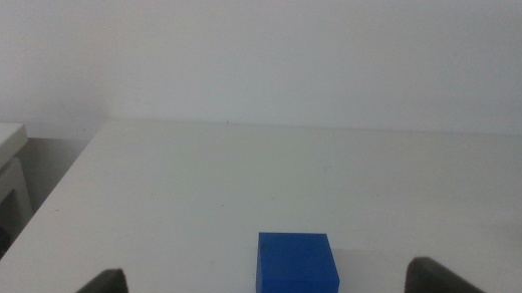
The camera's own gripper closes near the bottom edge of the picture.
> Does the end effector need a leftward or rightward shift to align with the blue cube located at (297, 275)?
Right
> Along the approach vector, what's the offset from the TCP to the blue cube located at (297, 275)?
Roughly 14.6 cm
